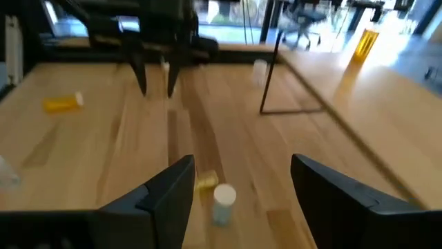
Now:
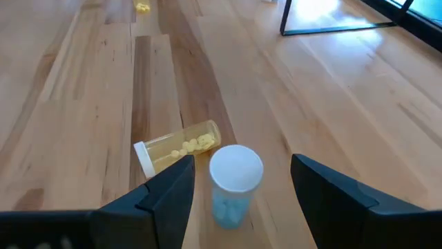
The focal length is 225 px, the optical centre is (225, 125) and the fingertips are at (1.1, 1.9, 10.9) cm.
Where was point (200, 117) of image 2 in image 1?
[207, 167]
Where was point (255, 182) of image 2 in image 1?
[232, 202]
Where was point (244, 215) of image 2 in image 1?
[227, 221]
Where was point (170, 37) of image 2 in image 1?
[189, 112]
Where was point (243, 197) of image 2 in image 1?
[227, 208]
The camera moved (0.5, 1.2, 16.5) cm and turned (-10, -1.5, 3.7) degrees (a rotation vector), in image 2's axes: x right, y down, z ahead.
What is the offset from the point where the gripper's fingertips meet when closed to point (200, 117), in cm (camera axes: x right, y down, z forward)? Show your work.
Same point in image 1: (207, 167)
Lens distortion: small, but the shift is too small to rely on once the turn is undone
Depth ≈ 20.5 cm
Right of the camera = (x − centre x) × depth / focal length = (200 − 225) × 20.5 / 225 = -2.3 cm
Down from the camera = (y − centre y) × depth / focal length = (117 − 125) × 20.5 / 225 = -0.7 cm
Offset = (right, down, depth) − fingertips = (-2.3, -0.7, 20.5) − (1.1, 1.9, 10.9) = (-3.4, -2.6, 9.6) cm
Between the fingers? no
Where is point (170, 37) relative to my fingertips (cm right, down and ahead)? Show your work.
Same point in image 1: (189, 112)
Lens distortion: small
With the camera's turn undone = (189, 112) rotated by (10, 1.5, -3.7) degrees = (192, 74)
Shift in y = 74 − 37 = 37 px
Pixels from centre = 74 − 125 = -51 px
Depth = (focal length × move down − pixels from centre × move ahead) / shift = (225 × 1.2 − (-51) × 16.5) / 37 = (270 − (-841.5)) / 37 = 1111.5 / 37 = 30.0 cm
Right of the camera ≈ -7.5 cm
Down from the camera ≈ -11.8 cm
Offset = (right, down, depth) − fingertips = (-7.5, -11.8, 30.0) − (1.1, 1.9, 10.9) = (-8.6, -13.7, 19.1) cm
Between the fingers? no
